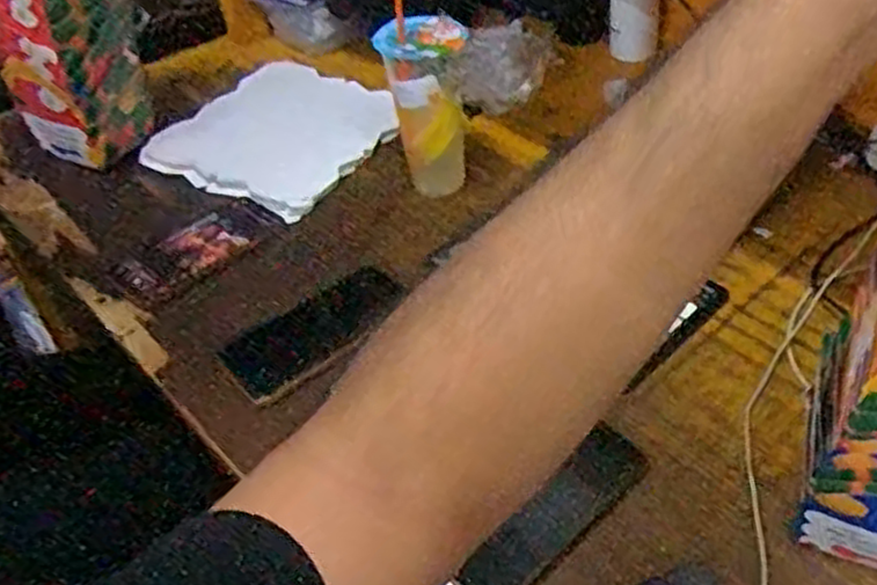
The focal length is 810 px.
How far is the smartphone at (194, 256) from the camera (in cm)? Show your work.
Edge pixels: (121, 298), (262, 210)
True size across the view ≈ 16.6 cm
Size in pixels = √((262 − 121)² + (298 − 210)²) = 166 px
Distance = focal length × true size / size in pixels = 810 × 16.6 / 166 = 81.0 cm
